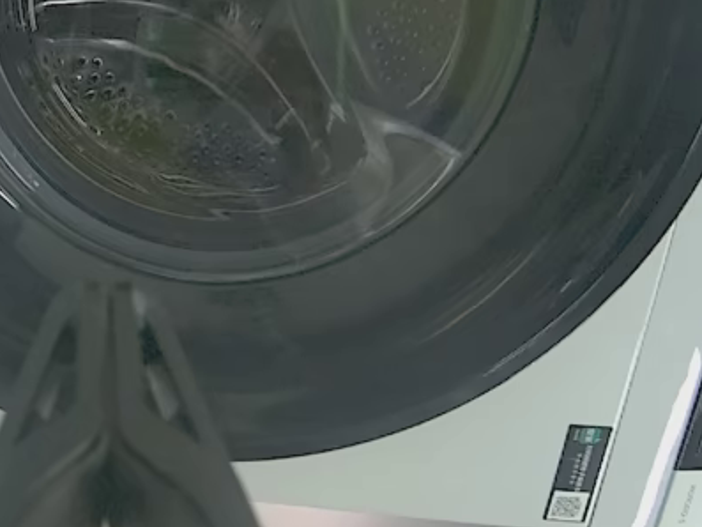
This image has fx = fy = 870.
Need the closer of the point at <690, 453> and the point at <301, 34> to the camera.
the point at <301, 34>

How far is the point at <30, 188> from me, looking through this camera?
Around 46.6 centimeters.

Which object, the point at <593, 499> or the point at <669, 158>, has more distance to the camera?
It would be the point at <593, 499>.

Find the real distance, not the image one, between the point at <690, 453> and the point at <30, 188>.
Somewhere around 40.5 centimeters.

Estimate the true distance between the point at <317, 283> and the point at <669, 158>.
About 17.6 centimeters.

